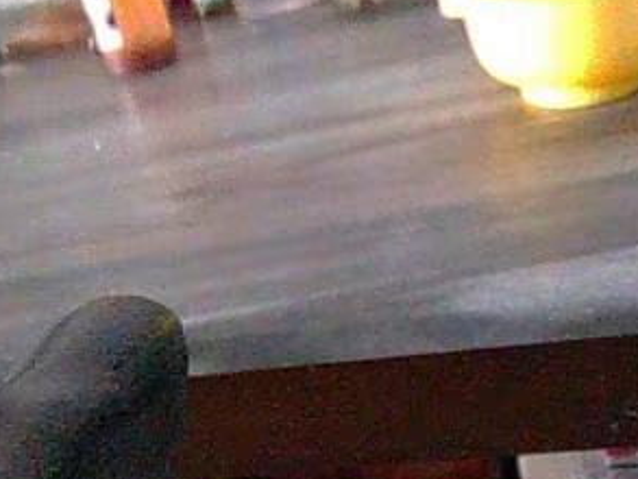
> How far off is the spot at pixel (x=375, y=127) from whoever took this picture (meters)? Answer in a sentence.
It's 0.425 meters away.
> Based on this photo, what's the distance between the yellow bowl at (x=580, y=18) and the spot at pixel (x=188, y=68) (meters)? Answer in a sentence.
That's roughly 0.301 meters.
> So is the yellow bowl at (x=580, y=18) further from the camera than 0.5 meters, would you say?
no
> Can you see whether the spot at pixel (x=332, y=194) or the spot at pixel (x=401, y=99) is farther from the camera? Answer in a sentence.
The spot at pixel (x=401, y=99) is the farther one.
